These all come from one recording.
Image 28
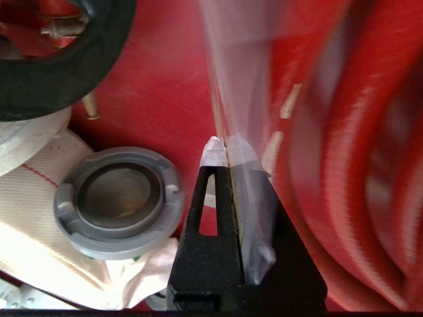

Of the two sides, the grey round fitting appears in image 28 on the left.
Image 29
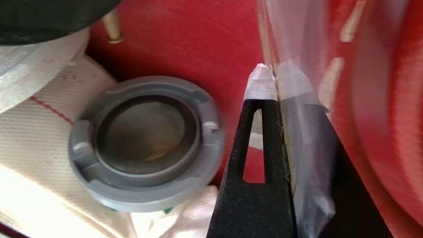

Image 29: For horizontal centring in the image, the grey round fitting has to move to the right.
